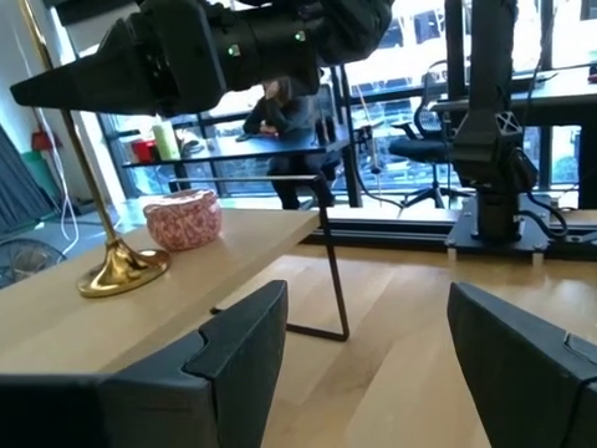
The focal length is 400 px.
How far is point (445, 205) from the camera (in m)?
3.121
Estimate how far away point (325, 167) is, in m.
2.600
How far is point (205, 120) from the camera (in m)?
3.937
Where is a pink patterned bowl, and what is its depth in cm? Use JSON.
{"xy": [182, 218], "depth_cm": 33.3}
